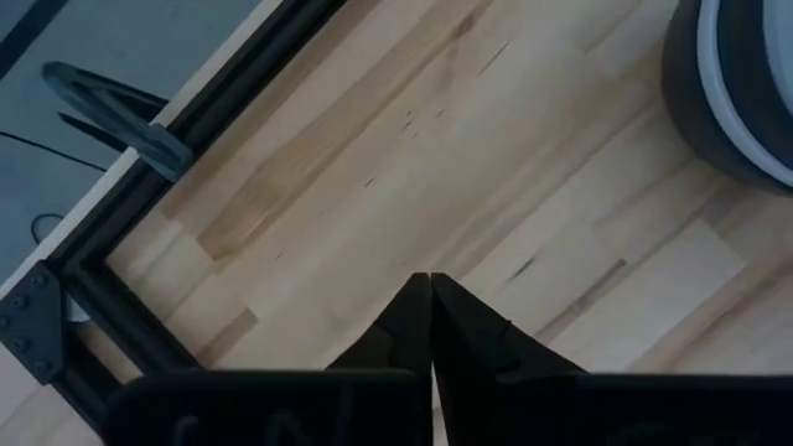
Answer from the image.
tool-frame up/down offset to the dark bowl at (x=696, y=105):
4.6 cm up
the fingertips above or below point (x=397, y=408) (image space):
above
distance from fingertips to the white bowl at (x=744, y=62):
14.7 cm
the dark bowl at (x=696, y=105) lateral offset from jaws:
12.3 cm right
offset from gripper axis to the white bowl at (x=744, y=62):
11.7 cm right, 6.2 cm up
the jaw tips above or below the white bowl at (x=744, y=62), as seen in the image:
below
